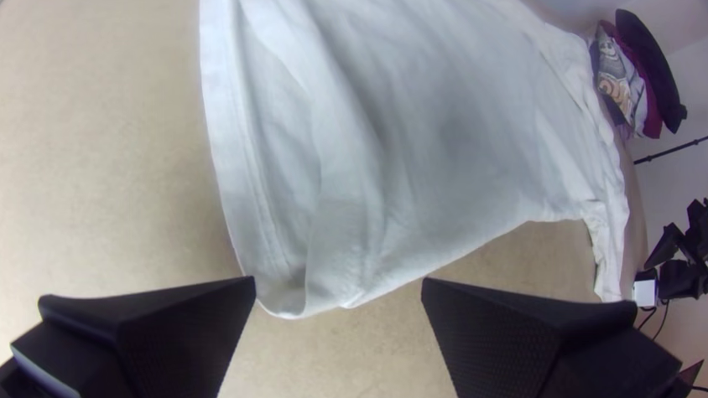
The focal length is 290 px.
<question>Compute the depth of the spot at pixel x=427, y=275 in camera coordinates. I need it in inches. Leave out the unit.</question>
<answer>6</answer>
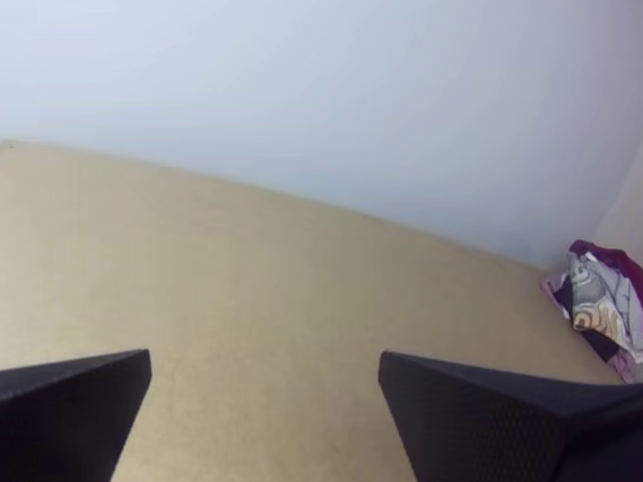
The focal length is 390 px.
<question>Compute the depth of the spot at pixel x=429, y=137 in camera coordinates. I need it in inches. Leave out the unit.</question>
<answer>29</answer>
